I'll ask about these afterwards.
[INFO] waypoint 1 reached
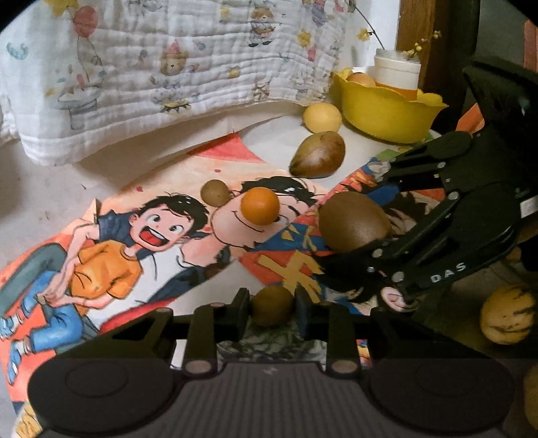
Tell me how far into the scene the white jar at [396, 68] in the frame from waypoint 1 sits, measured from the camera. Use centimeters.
Approximately 29.2 cm
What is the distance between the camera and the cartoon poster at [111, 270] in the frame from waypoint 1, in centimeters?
Approximately 17.9 cm
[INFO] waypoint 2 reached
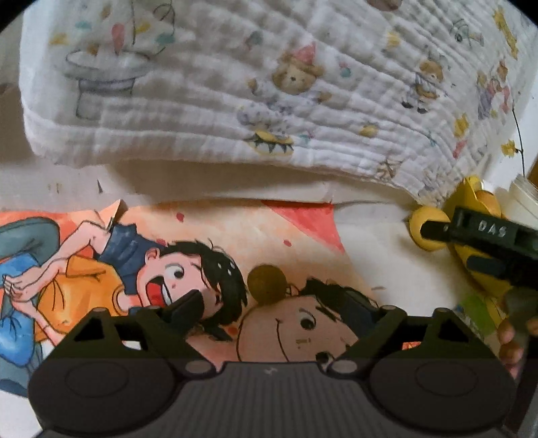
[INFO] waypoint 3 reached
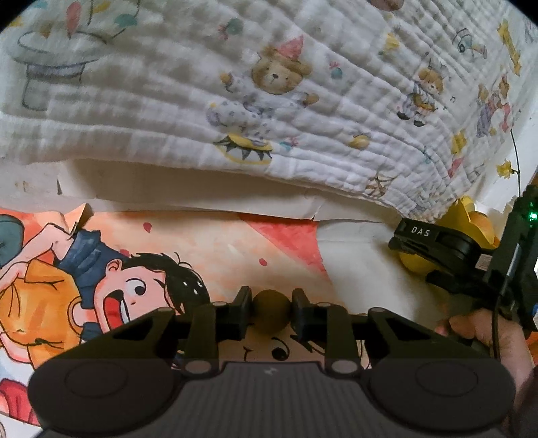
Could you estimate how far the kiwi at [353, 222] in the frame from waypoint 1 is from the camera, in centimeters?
Approximately 17.3 cm
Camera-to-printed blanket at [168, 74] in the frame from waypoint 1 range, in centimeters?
Approximately 17.8 cm
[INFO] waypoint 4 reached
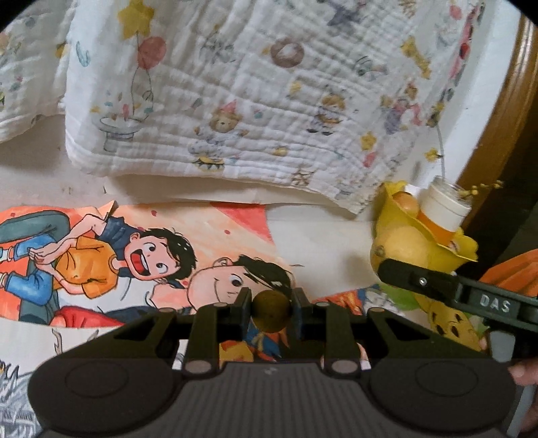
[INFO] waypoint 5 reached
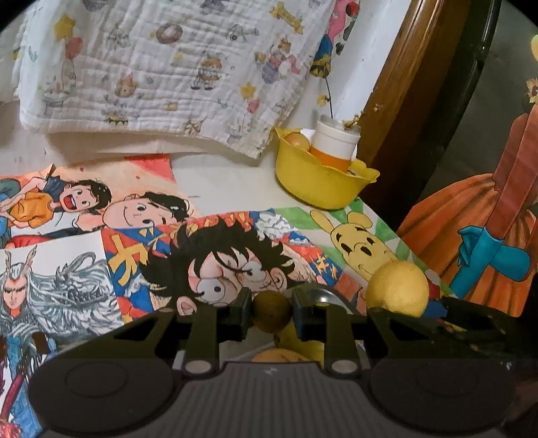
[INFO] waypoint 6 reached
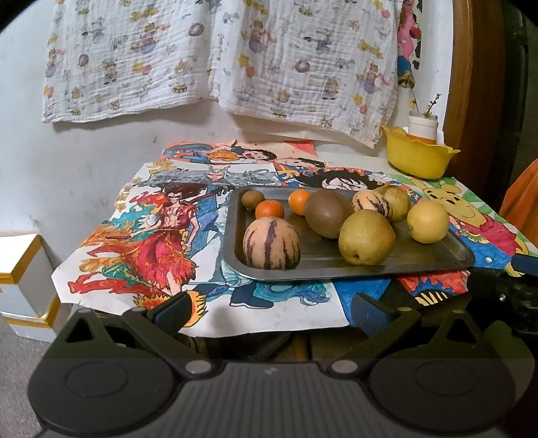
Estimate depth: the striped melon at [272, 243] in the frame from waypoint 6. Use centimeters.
Approximately 20.0 cm
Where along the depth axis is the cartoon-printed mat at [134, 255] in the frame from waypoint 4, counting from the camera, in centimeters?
Approximately 23.1 cm
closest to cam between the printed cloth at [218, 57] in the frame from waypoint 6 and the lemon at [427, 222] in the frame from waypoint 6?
The lemon
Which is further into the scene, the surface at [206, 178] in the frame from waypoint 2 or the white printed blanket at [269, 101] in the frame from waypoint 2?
The surface at [206, 178] in the frame from waypoint 2
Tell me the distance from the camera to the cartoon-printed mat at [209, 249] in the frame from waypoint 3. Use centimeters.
Approximately 18.4 cm
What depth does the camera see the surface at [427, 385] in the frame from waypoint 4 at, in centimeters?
Approximately 4.4 cm
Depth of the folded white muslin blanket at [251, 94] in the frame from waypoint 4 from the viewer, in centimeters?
Approximately 21.0 cm
